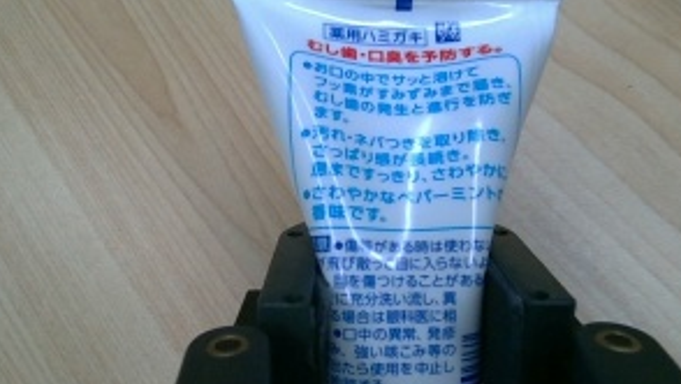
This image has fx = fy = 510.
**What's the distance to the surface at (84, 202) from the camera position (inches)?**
The depth is 6 inches.

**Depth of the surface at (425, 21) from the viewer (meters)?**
Around 0.08 meters.

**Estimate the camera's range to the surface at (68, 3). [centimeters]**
Its depth is about 18 centimeters.

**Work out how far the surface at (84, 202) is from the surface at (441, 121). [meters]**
About 0.12 meters.

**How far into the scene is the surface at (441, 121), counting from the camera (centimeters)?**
I'd estimate 8 centimeters.

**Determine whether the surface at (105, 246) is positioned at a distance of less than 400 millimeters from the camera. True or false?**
true

